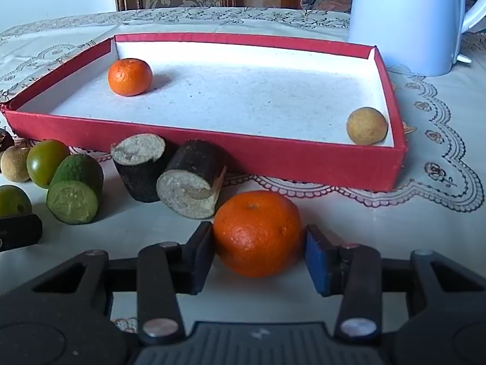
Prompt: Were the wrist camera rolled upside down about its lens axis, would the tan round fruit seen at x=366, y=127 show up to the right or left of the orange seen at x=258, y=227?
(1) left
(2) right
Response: 1

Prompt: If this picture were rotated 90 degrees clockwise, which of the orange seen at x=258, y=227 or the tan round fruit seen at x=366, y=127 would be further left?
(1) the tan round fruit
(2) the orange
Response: 2

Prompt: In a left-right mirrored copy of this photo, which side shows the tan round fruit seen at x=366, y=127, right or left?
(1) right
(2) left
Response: 2

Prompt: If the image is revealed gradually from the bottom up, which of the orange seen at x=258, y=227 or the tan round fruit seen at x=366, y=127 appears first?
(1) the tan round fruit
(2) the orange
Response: 2

